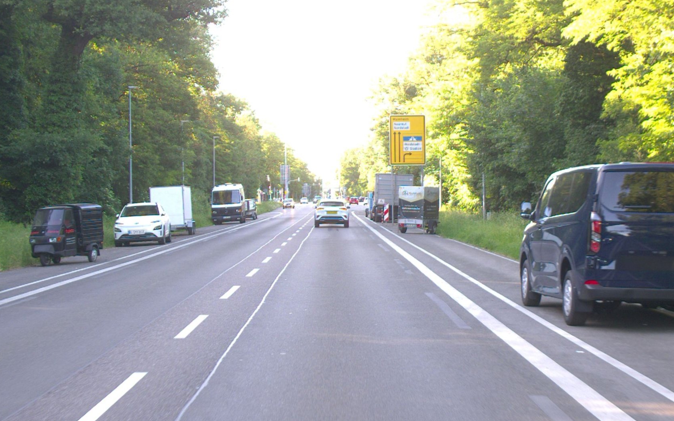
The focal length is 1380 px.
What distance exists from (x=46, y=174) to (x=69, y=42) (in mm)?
10786

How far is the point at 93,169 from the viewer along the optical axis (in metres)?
64.3

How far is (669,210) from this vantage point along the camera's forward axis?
623 inches

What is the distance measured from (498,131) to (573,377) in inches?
2471

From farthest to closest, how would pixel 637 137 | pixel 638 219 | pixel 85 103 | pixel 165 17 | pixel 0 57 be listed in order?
pixel 0 57 > pixel 85 103 > pixel 165 17 > pixel 637 137 > pixel 638 219

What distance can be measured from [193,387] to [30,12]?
50.0m

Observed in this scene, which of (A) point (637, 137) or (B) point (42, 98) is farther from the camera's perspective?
(B) point (42, 98)

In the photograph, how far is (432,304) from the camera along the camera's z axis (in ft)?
66.4

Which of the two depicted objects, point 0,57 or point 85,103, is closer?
point 85,103

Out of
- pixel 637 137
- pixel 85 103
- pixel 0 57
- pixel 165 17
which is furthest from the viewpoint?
pixel 0 57

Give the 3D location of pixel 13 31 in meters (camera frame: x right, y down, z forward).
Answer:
(-15.17, -8.38, 64.76)

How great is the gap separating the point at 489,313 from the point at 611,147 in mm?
36649

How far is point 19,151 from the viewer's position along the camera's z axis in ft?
216

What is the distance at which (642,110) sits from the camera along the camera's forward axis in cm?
4580

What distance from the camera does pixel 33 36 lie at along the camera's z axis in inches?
2604

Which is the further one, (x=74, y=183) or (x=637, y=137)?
(x=74, y=183)

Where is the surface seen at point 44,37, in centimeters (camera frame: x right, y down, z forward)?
(-1541, -905, 7255)

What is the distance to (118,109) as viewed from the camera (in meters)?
77.9

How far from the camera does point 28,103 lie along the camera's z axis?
66.3 m

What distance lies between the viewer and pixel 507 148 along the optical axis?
74.3 meters

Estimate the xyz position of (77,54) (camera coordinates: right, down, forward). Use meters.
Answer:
(-11.97, -7.14, 63.57)

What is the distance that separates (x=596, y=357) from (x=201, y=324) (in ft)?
17.4

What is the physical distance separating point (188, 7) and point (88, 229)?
1026 inches
